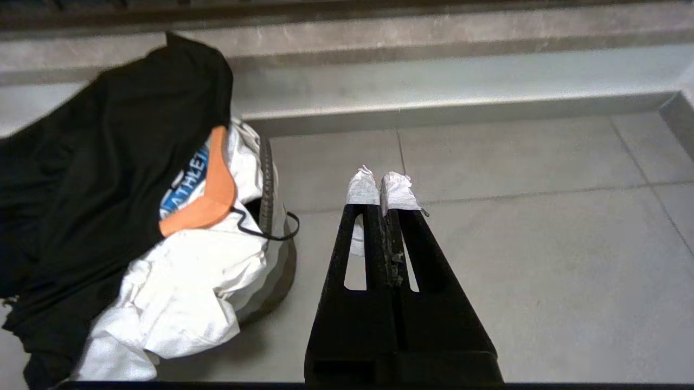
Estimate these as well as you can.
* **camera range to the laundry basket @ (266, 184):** 46.1 cm
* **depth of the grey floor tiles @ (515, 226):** 80.4 cm
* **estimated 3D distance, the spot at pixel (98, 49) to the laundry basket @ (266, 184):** 57.3 cm
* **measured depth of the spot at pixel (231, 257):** 39.9 cm
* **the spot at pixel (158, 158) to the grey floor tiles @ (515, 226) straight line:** 73.2 cm
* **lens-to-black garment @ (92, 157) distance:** 47.1 cm
